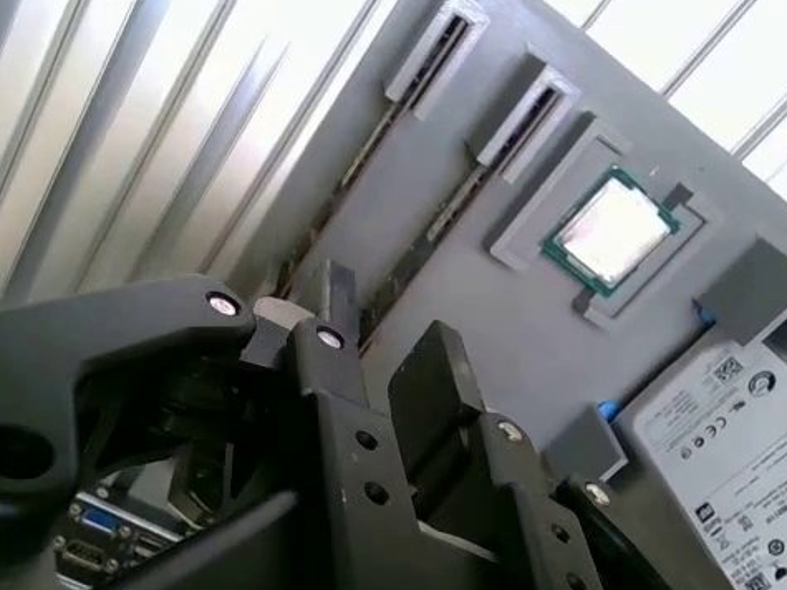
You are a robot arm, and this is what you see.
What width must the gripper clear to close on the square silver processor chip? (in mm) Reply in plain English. I'd say 32 mm.
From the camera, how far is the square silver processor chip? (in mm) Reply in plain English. The depth is 235 mm.
